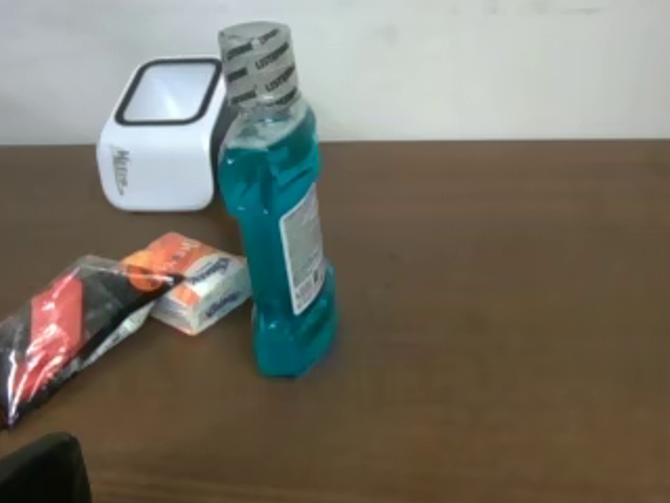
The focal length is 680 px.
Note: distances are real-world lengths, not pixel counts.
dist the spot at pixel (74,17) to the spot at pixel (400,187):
34.1 centimeters
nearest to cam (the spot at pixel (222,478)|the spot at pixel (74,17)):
the spot at pixel (222,478)
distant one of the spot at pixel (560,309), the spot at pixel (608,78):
the spot at pixel (608,78)
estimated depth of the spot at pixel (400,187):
54.9 centimeters
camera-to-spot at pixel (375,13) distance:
57.9 centimeters
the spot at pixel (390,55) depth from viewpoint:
59.5 centimeters
